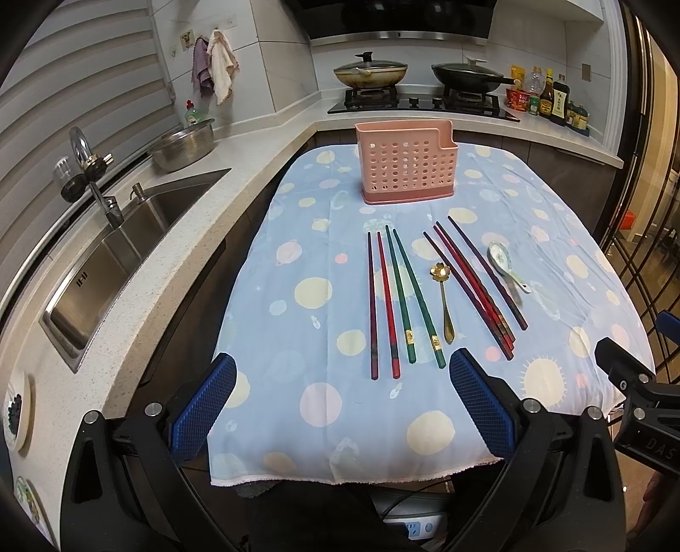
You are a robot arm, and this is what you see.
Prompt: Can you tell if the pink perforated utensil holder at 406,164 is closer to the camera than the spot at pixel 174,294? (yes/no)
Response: no

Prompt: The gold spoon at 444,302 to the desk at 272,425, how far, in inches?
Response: 9.8 inches

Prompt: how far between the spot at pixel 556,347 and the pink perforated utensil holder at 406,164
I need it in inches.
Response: 14.6 inches

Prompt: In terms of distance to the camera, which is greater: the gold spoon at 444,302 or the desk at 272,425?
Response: the gold spoon

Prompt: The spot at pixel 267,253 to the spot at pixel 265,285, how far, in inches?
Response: 2.7 inches

